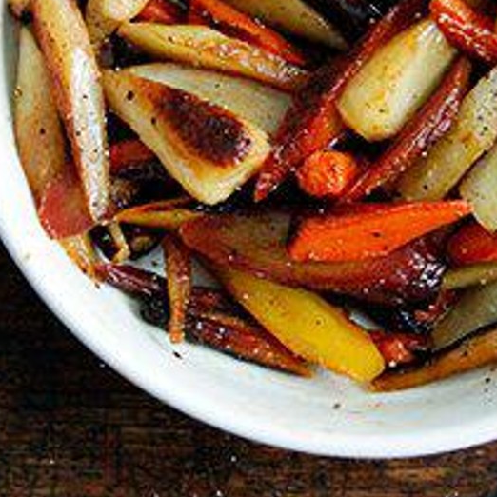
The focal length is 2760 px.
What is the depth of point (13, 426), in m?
0.757
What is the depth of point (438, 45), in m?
0.682
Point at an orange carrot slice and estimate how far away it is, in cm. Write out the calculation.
Position in the image: (369, 229)
Endpoints: (288, 247), (470, 208)
Size in pixels = √((470 − 288)² + (247 − 208)²) = 186 px
Actual size ≈ 4.6 cm
Distance from the camera = focal length × actual size / size in pixels = 2760 × 4.6 / 186 = 68.3 cm
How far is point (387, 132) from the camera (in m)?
0.684
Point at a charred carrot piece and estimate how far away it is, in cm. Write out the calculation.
Position in the image: (208, 319)
Endpoints: (100, 268), (312, 370)
Size in pixels = √((312 − 100)² + (370 − 268)²) = 235 px
Actual size ≈ 6.0 cm
Distance from the camera = focal length × actual size / size in pixels = 2760 × 6.0 / 235 = 70.5 cm
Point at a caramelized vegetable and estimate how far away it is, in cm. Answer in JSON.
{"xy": [70, 74], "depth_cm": 68.7}
